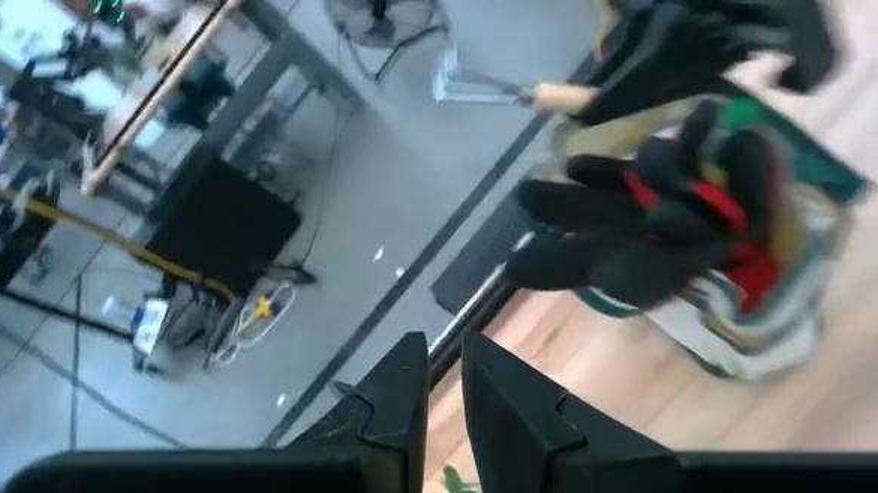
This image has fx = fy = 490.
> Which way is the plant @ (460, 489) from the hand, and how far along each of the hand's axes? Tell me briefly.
3.9 cm to the right, 26.1 cm down and 23.2 cm forward to get there.
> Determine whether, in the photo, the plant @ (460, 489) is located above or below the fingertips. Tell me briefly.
The plant @ (460, 489) appears below the fingertips in the photo.
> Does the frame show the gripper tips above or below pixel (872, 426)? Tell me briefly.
In the frame, the gripper tips are above pixel (872, 426).
